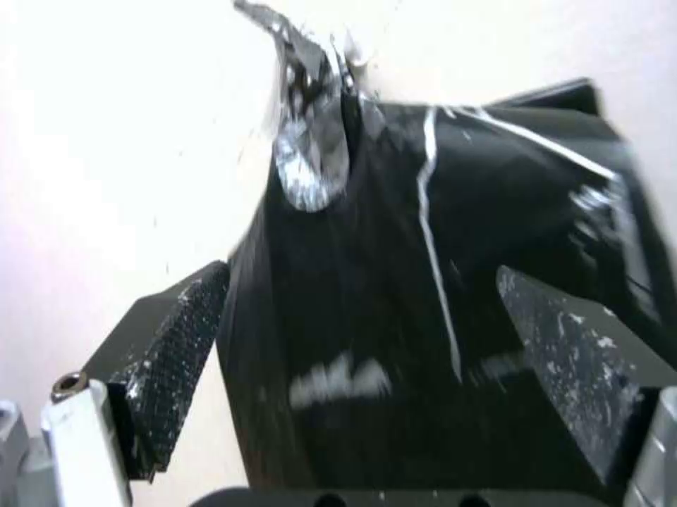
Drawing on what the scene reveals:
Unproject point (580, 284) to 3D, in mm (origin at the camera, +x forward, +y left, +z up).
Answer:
(158, -113, -10)

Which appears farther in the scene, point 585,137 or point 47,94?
point 47,94

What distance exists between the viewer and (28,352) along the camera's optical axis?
514 millimetres

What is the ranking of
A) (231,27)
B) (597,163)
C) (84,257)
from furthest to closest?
1. (84,257)
2. (231,27)
3. (597,163)

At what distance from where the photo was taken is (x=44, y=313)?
47.3cm

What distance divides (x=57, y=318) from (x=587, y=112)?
589 mm

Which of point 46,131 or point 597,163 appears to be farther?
point 46,131

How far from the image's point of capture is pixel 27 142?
17.98 inches

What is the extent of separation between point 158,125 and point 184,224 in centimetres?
8.0

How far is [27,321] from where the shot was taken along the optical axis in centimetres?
49.9

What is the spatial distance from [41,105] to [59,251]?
14.1 centimetres

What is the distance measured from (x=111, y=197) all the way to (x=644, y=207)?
46.1cm

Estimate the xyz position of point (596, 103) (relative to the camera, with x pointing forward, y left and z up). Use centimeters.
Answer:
(15.1, -11.6, 5.1)

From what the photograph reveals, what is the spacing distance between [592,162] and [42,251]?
60.2 cm

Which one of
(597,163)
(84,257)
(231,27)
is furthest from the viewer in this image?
(84,257)

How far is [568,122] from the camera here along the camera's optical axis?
0.519 ft

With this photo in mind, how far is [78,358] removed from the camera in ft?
1.475

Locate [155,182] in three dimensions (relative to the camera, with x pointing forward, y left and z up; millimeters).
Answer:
(351, 188, 57)

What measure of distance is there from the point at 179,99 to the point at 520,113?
0.294 metres

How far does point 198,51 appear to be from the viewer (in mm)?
307

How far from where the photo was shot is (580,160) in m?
0.158

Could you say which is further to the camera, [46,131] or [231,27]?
[46,131]

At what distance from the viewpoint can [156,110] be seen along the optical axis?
13.41 inches
